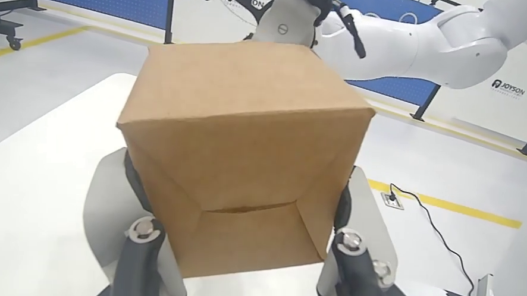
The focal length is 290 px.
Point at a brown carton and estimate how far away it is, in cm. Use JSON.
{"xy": [242, 119], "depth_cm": 8.8}
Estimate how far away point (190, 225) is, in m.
0.111
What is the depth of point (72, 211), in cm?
34.5
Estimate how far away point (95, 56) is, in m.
2.327
